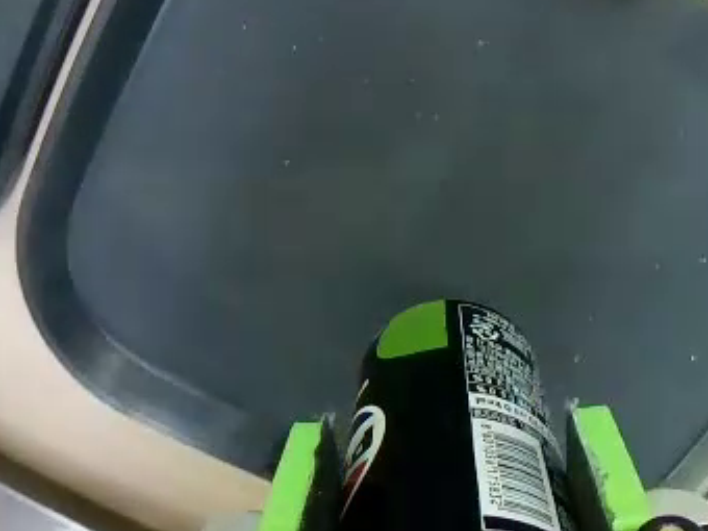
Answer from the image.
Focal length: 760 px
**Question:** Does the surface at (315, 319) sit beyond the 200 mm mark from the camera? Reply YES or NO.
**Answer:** YES

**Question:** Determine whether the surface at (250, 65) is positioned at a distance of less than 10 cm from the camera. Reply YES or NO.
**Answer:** NO

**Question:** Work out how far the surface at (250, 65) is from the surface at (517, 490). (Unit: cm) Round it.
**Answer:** 14

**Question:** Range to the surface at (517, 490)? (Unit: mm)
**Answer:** 129

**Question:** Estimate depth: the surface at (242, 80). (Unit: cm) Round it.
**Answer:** 21

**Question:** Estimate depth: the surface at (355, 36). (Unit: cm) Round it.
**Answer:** 20

